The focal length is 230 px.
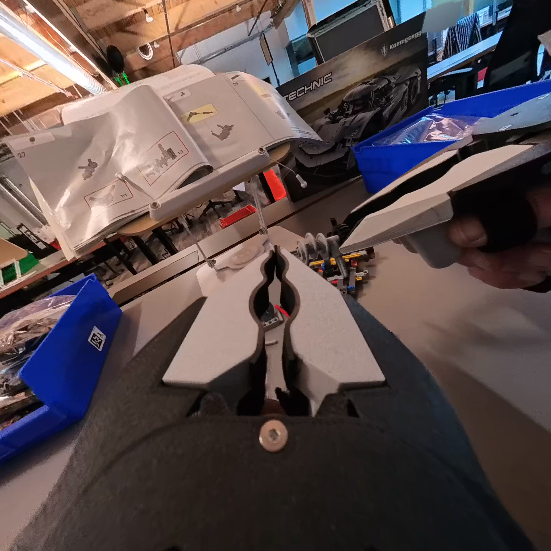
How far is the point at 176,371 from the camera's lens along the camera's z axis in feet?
0.217

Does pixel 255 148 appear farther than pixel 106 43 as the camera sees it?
No

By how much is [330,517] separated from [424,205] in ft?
0.456

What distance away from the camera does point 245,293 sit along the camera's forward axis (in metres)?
0.096

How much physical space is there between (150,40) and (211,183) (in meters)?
7.085

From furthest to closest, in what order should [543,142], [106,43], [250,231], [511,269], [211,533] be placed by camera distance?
[106,43] → [250,231] → [511,269] → [543,142] → [211,533]

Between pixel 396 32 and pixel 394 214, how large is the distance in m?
0.614

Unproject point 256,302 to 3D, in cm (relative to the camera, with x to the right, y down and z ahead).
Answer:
(-0.8, 1.2, 9.8)

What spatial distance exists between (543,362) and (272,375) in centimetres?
22.2

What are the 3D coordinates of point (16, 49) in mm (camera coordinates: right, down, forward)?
(-3982, -3478, 3558)

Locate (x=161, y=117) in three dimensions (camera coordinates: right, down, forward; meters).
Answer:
(-0.182, -0.252, 0.369)

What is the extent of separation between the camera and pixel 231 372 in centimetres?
6.6

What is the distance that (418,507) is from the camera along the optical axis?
0.040 metres

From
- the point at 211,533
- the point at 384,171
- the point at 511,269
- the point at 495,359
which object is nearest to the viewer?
the point at 211,533

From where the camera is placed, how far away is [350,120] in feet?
1.850

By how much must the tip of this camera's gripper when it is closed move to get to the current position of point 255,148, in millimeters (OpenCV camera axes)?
(-34, -198, 237)

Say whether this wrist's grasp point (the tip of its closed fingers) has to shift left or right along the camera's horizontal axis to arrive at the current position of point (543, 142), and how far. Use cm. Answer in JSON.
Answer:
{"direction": "right", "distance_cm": 12.6}

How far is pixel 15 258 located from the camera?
159.3 cm

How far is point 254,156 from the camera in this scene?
1.222ft

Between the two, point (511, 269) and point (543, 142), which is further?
point (511, 269)

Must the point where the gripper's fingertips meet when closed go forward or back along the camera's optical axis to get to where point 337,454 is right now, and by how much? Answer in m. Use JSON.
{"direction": "back", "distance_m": 0.105}

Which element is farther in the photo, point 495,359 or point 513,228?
point 495,359

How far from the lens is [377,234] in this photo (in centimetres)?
14.1

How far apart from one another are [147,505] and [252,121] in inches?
18.93

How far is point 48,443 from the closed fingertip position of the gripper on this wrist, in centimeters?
39.8

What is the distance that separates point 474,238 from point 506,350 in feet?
0.402

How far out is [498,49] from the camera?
4.908 ft
